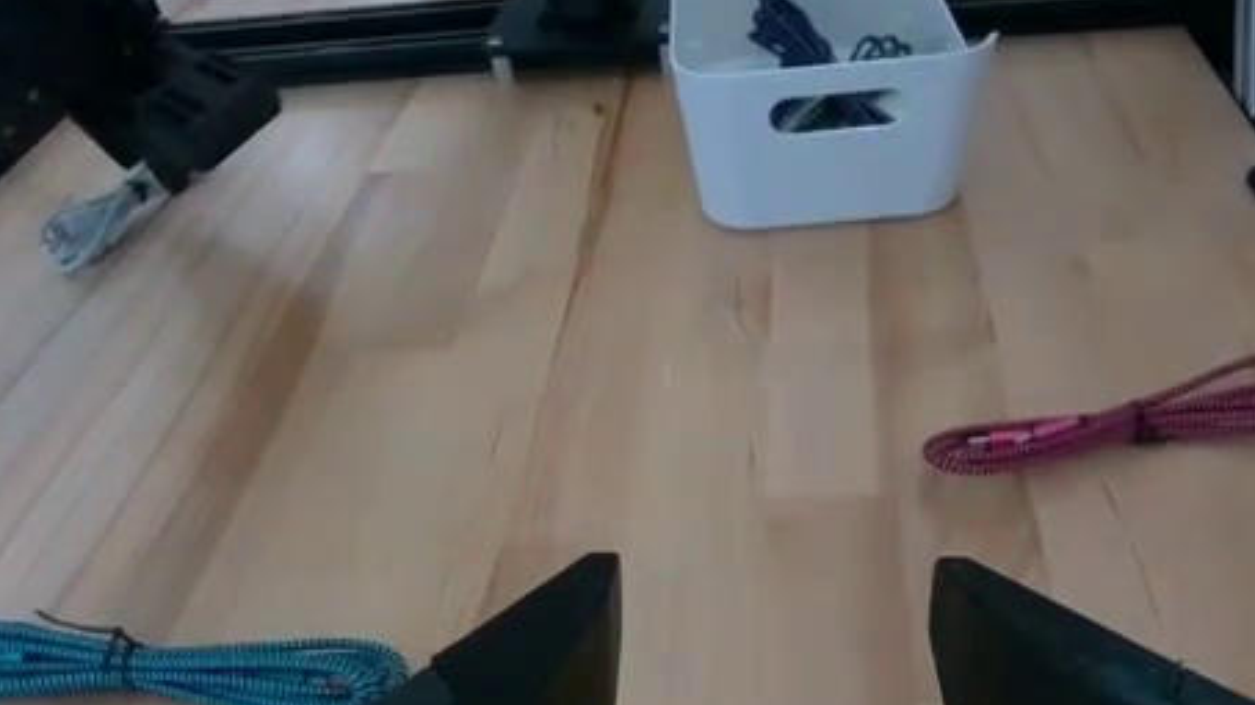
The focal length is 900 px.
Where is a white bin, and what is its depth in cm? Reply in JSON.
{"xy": [808, 178], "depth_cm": 41.2}
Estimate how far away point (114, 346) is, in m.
0.423
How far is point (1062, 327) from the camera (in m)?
0.366
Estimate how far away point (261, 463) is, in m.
0.358
